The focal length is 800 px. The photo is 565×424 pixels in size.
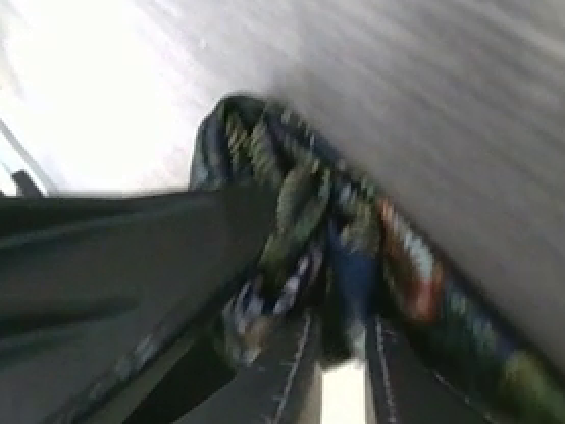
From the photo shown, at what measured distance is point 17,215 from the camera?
0.481 ft

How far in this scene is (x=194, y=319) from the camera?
0.448 ft

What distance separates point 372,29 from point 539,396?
2.42 inches

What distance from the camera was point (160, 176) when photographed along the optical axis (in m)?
0.27

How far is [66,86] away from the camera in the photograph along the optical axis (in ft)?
1.04

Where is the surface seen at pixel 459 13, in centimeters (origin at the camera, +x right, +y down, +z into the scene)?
(2.2, -2.5, 9.9)

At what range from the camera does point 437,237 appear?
133 millimetres

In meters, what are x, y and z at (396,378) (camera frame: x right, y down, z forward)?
(0.015, 0.022, 0.106)

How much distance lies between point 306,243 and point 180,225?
2.3 centimetres

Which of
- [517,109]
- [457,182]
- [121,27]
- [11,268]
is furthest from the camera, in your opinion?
[121,27]

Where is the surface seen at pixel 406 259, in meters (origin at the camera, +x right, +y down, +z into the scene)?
(0.022, 0.008, 0.137)

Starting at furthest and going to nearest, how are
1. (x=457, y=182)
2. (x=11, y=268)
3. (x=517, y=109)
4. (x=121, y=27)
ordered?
(x=121, y=27), (x=11, y=268), (x=457, y=182), (x=517, y=109)

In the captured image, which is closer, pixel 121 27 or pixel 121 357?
pixel 121 357

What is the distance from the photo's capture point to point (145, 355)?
130 millimetres

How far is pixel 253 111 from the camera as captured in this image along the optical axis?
16.2 cm

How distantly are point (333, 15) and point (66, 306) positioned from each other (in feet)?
0.21

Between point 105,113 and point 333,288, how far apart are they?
0.541 ft

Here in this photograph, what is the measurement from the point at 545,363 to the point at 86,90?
0.21 m

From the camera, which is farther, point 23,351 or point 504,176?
point 23,351

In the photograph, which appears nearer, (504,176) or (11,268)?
(504,176)

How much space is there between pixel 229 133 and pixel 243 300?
0.122 feet

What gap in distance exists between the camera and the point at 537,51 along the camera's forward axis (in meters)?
0.09

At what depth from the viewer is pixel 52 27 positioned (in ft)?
0.94
